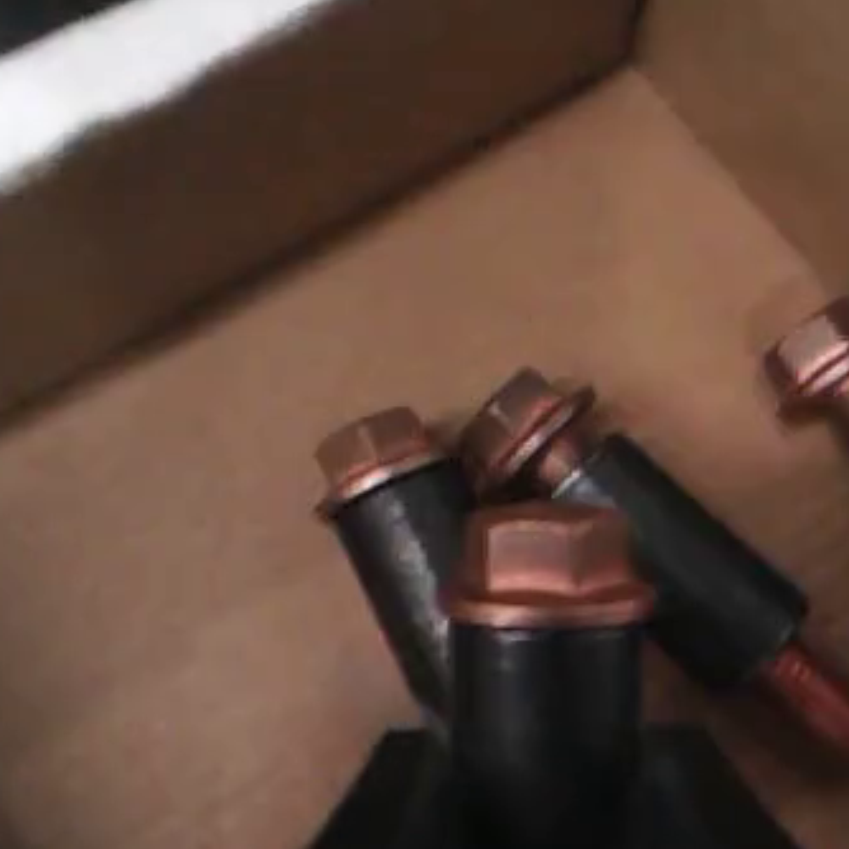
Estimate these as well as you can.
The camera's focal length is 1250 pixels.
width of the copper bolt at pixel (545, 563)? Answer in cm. Around 1.5 centimeters across.
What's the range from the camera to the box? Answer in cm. That's 17.4 centimeters.
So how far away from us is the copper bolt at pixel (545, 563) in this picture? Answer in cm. Somewhere near 10.8 centimeters.
